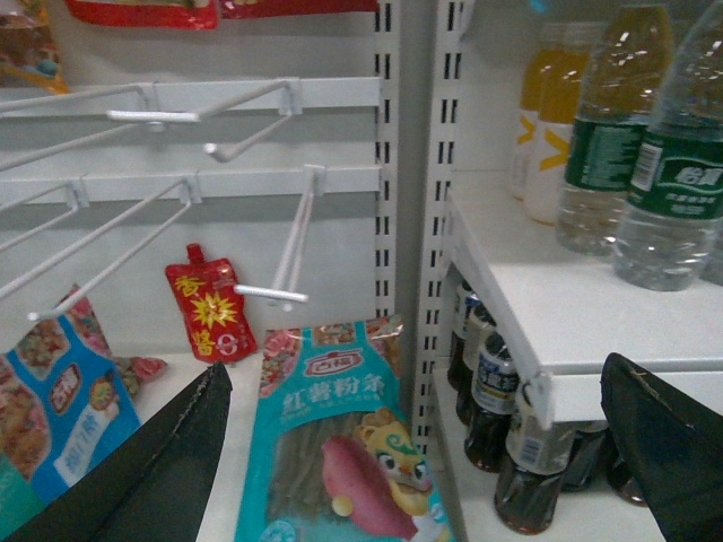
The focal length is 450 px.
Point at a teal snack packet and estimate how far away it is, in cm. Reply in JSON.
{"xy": [328, 452], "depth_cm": 45.5}
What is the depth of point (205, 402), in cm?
8.4
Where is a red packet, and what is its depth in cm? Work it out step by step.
Location: (209, 311)
Edge pixels: (190, 244), (231, 362)
Apparent size = √((231 − 190)² + (362 − 244)²) = 125 px
Real size ≈ 17.8 cm
Depth = focal length × real size / apparent size = 450 × 17.8 / 125 = 64.1 cm
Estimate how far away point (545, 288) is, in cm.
35.7
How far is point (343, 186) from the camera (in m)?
0.54
